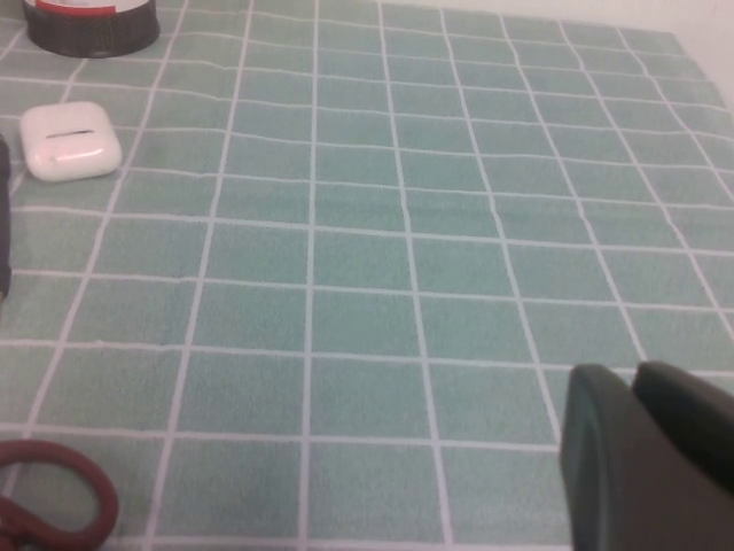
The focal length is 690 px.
the spot at (732, 300) depth estimate	39 centimeters
dist the spot at (564, 312) to the spot at (274, 77)	30 centimeters
the spot at (564, 312) distance from viewpoint	36 centimeters
the spot at (445, 362) depth	33 centimeters
distance from camera to the spot at (371, 24)	63 centimeters
the spot at (274, 77) z distance from camera	53 centimeters
distance to the spot at (56, 222) minus distance to the spot at (107, 379)	8 centimeters
